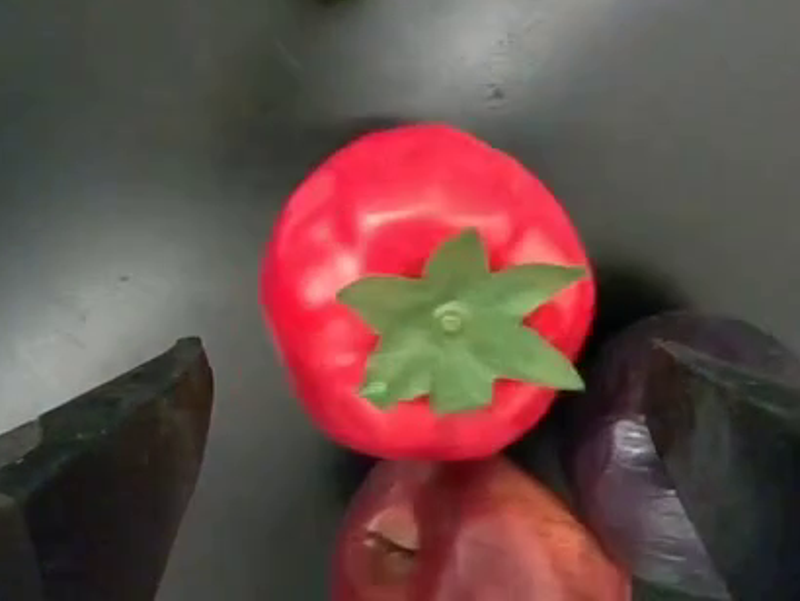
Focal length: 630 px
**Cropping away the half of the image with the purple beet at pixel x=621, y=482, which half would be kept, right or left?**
left

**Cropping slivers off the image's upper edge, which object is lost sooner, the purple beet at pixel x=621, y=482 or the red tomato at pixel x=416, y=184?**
the red tomato

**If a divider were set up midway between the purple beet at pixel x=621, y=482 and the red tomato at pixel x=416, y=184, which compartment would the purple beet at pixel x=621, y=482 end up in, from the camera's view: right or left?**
right

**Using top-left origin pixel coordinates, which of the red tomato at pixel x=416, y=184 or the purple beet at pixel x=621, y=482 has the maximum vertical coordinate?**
the purple beet

